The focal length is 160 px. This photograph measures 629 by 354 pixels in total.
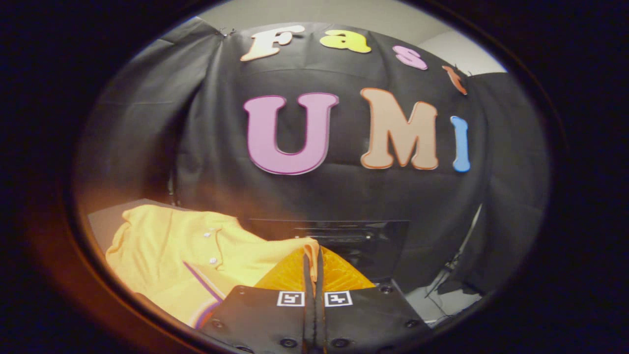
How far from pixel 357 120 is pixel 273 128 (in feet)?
0.816

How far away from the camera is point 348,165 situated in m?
0.457

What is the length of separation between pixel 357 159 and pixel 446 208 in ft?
1.479

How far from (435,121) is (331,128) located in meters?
0.401

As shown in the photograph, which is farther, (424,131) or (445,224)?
(445,224)

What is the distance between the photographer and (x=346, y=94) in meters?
0.424

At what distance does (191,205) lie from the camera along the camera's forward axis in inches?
18.78

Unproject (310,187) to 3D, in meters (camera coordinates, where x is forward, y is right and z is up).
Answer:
(0.466, -0.022, -0.012)

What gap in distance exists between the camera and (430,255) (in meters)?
0.520

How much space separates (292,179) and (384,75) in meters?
0.535

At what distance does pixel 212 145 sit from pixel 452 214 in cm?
96.9

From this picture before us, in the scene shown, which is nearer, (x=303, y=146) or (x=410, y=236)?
(x=303, y=146)

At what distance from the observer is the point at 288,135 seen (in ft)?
1.476

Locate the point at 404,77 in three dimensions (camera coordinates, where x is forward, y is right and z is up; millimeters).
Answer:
(412, 330, 460)

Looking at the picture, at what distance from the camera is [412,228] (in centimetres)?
49.5

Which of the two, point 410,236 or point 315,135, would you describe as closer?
point 315,135

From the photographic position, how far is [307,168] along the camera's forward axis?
1.495 ft

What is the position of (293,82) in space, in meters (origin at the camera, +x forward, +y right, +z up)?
(0.418, -0.079, 0.371)

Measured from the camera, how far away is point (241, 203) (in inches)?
18.82

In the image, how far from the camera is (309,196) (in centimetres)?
47.0

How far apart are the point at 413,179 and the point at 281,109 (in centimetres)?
49.3
